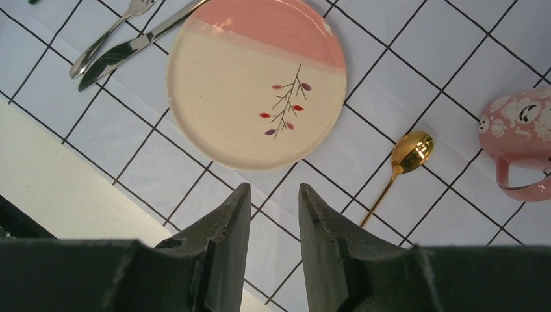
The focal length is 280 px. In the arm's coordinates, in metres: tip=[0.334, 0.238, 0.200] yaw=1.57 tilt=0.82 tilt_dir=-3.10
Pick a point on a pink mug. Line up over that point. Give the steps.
Pink mug: at (515, 119)
Where the gripper would land: (283, 158)
Gap right in the image ~ 0.229 m
Gap up in the image ~ 0.043 m
Image right, in the arm's axes = (cos(yaw), sin(yaw)) = (cos(1.57), sin(1.57)) = (0.001, 1.000)
Image up, in the arm's axes = (-sin(yaw), cos(yaw)) = (-1.000, 0.001)
Move = gap right * image right + gap up * image up = 0.229 * (0.001, 1.000) + 0.043 * (-1.000, 0.001) = (-0.043, 0.229) m
Target = tip + move = (0.334, 0.238) + (-0.043, 0.229) = (0.291, 0.467) m
Distance to move = sqrt((-0.043)**2 + 0.229**2) = 0.233 m
Lined up to begin with (within 0.02 m)? 0.233 >= 0.02, so no
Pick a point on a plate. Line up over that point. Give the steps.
Plate: at (257, 71)
Where the gripper would land: (283, 158)
Gap right in the image ~ -0.030 m
Gap up in the image ~ 0.103 m
Image right, in the arm's axes = (cos(yaw), sin(yaw)) = (cos(1.57), sin(1.57)) = (0.001, 1.000)
Image up, in the arm's axes = (-sin(yaw), cos(yaw)) = (-1.000, 0.001)
Move = gap right * image right + gap up * image up = -0.030 * (0.001, 1.000) + 0.103 * (-1.000, 0.001) = (-0.103, -0.030) m
Target = tip + move = (0.334, 0.238) + (-0.103, -0.030) = (0.231, 0.208) m
Distance to move = sqrt((-0.103)**2 + (-0.030)**2) = 0.107 m
Lined up to begin with (within 0.02 m)? 0.107 >= 0.02, so no
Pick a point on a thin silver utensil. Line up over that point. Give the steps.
Thin silver utensil: at (85, 61)
Where the gripper would land: (283, 158)
Gap right in the image ~ -0.244 m
Gap up in the image ~ 0.120 m
Image right, in the arm's axes = (cos(yaw), sin(yaw)) = (cos(1.57), sin(1.57)) = (0.001, 1.000)
Image up, in the arm's axes = (-sin(yaw), cos(yaw)) = (-1.000, 0.001)
Move = gap right * image right + gap up * image up = -0.244 * (0.001, 1.000) + 0.120 * (-1.000, 0.001) = (-0.120, -0.244) m
Target = tip + move = (0.334, 0.238) + (-0.120, -0.244) = (0.214, -0.006) m
Distance to move = sqrt((-0.120)**2 + (-0.244)**2) = 0.272 m
Lined up to begin with (within 0.02 m)? 0.272 >= 0.02, so no
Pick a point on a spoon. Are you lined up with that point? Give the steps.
Spoon: at (414, 147)
Where the gripper would land: (283, 158)
Gap right in the image ~ 0.147 m
Gap up in the image ~ 0.014 m
Image right, in the arm's axes = (cos(yaw), sin(yaw)) = (cos(1.57), sin(1.57)) = (0.001, 1.000)
Image up, in the arm's axes = (-sin(yaw), cos(yaw)) = (-1.000, 0.001)
Move = gap right * image right + gap up * image up = 0.147 * (0.001, 1.000) + 0.014 * (-1.000, 0.001) = (-0.014, 0.147) m
Target = tip + move = (0.334, 0.238) + (-0.014, 0.147) = (0.320, 0.385) m
Distance to move = sqrt((-0.014)**2 + 0.147**2) = 0.148 m
Lined up (within 0.02 m)? 0.148 >= 0.02, so no
